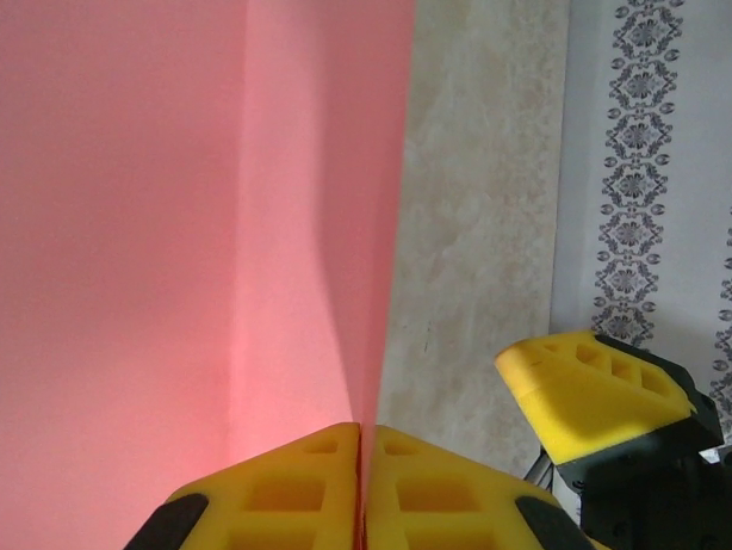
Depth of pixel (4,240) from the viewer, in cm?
11.9 centimeters
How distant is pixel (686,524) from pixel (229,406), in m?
0.171 meters
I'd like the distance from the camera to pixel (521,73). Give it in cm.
42.4 centimeters
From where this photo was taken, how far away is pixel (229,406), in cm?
19.2 centimeters
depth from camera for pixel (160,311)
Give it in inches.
6.3 inches
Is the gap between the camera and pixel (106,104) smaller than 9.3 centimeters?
no
